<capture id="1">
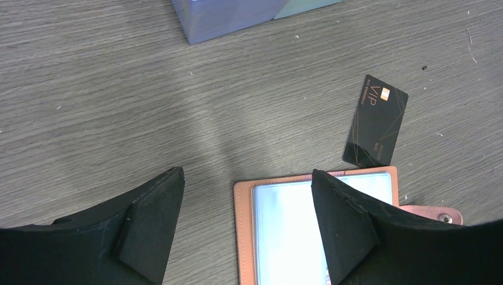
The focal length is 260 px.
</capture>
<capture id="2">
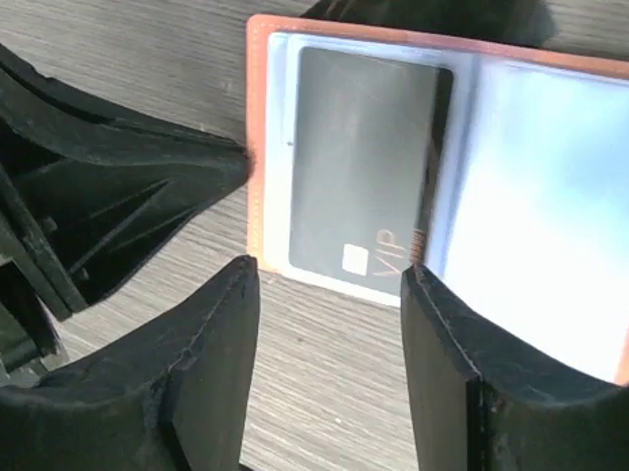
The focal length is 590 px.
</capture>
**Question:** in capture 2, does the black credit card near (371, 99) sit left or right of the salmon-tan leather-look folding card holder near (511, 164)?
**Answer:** left

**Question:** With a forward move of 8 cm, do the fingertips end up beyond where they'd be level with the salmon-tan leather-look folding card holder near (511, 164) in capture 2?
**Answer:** Yes

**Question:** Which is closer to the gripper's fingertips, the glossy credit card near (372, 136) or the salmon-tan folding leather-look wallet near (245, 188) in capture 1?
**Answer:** salmon-tan folding leather-look wallet

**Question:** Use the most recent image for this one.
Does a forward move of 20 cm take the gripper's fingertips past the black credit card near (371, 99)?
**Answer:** Yes

